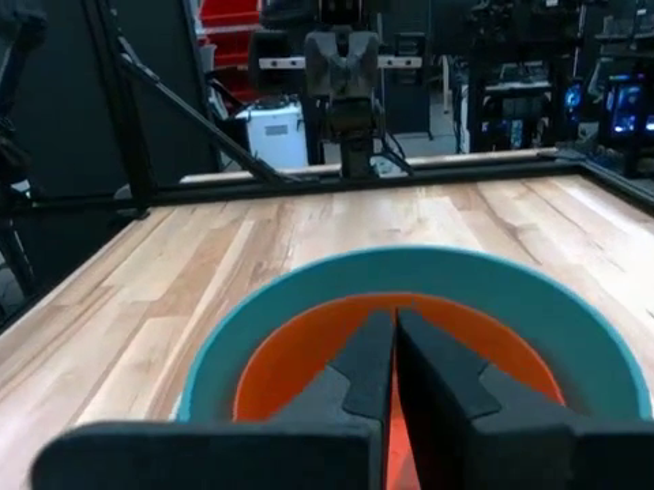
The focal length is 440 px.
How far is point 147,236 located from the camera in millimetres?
642

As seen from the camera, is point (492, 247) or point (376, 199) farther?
point (376, 199)

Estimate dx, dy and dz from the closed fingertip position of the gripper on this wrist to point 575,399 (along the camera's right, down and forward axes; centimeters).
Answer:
(7.4, 3.6, 4.6)

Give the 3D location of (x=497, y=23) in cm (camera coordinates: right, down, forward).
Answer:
(84.6, -109.4, 214.5)

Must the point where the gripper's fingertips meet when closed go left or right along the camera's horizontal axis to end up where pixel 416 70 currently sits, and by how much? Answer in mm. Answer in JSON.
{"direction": "right", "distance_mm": 79}

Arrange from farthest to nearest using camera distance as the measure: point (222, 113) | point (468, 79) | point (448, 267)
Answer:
point (468, 79), point (222, 113), point (448, 267)

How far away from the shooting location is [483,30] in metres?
2.191

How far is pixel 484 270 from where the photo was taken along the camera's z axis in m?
0.197

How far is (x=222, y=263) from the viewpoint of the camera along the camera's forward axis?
53.3 cm

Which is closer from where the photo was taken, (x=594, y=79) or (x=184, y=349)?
(x=184, y=349)

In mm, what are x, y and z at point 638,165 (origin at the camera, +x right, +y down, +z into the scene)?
(2453, -628, 3350)

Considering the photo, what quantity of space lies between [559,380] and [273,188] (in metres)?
0.629

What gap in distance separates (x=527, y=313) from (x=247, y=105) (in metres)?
2.379

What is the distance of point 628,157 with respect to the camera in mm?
3279

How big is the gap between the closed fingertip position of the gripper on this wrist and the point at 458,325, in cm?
10.5

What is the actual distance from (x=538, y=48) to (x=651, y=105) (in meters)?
1.667

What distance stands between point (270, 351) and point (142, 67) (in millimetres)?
619

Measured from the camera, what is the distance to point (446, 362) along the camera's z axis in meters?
0.074

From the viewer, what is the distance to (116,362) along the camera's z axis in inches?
14.90

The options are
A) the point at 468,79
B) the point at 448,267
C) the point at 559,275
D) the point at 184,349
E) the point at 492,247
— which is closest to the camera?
the point at 448,267

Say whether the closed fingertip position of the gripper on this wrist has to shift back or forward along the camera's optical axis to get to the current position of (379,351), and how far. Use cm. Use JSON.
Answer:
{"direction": "back", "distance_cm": 3.0}

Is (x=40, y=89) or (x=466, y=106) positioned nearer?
(x=40, y=89)

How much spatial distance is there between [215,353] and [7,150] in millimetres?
700

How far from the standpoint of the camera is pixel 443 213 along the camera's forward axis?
0.611 meters

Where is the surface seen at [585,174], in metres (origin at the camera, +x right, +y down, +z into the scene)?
(0.423, -0.115, 0.702)

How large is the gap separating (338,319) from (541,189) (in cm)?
56.6

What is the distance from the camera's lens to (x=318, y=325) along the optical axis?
0.672ft
